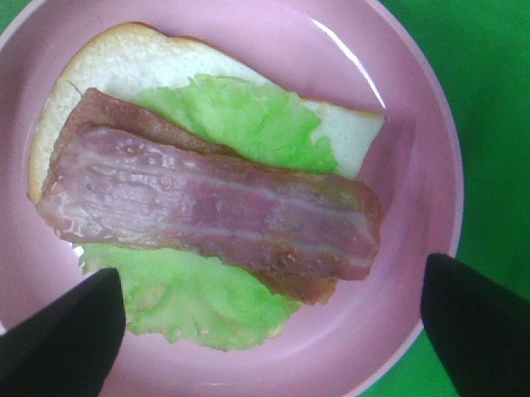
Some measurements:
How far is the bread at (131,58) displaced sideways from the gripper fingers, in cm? 5.4 centimetres left
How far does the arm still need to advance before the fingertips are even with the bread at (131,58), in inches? 3.2 inches
